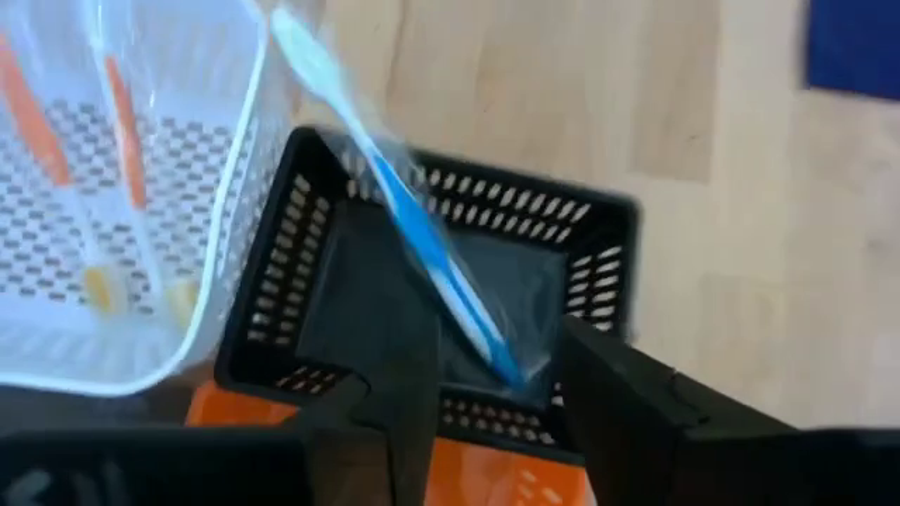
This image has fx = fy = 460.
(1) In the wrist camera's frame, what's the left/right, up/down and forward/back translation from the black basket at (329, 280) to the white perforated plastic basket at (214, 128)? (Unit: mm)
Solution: 66 millimetres to the left / 81 millimetres up / 14 millimetres forward
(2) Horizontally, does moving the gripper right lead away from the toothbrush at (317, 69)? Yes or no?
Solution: yes
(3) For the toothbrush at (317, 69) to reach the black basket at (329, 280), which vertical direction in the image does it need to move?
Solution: down
